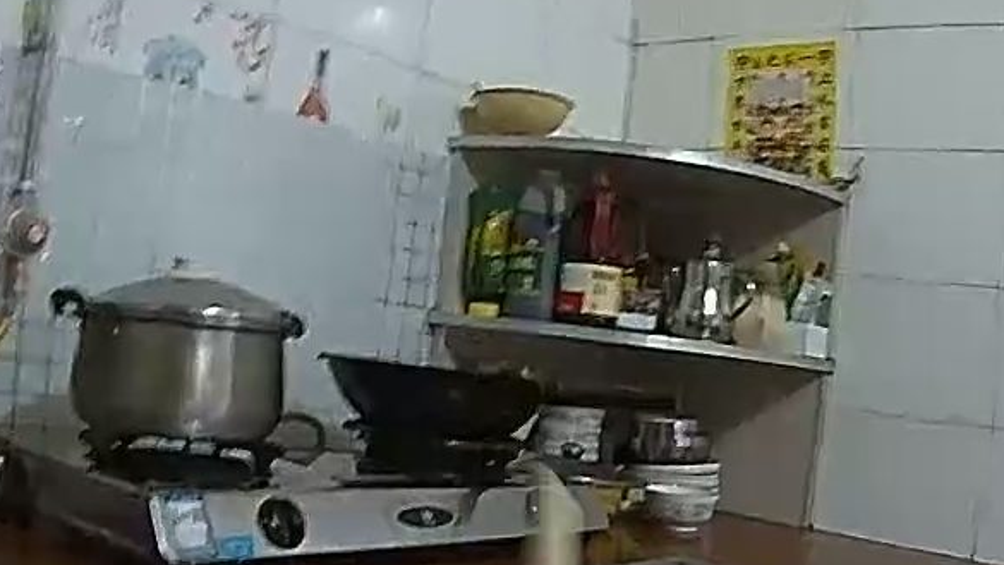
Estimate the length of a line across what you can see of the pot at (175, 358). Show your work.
Actual size ≈ 17.5 cm
Edge pixels: (185, 440), (191, 275)
Size in the image = √((191 − 185)² + (440 − 275)²) = 165 px
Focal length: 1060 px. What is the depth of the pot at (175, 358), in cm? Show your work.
Depth = focal length × actual size ÷ size in the image = 1060 × 17.5 ÷ 165 = 112.4 cm
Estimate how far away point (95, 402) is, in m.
1.09
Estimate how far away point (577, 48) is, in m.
2.09
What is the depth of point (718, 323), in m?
1.80
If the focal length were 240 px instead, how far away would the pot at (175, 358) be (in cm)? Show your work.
Depth = focal length × actual size ÷ size in the image = 240 × 17.5 ÷ 165 = 25.5 cm
